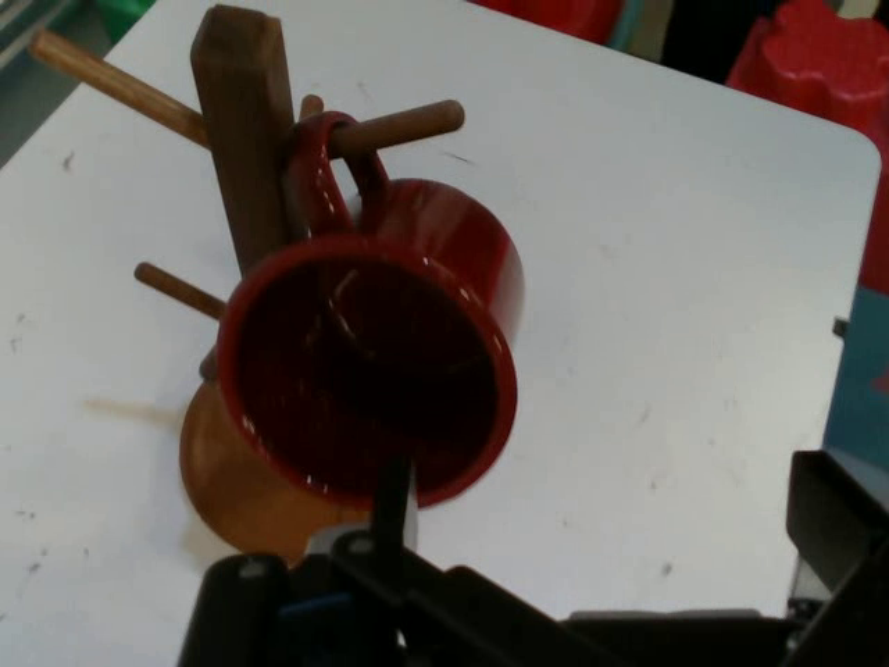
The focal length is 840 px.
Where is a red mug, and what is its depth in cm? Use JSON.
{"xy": [363, 346], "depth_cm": 35.3}
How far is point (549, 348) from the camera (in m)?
0.563
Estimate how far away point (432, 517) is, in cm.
49.7
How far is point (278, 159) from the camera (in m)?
0.271
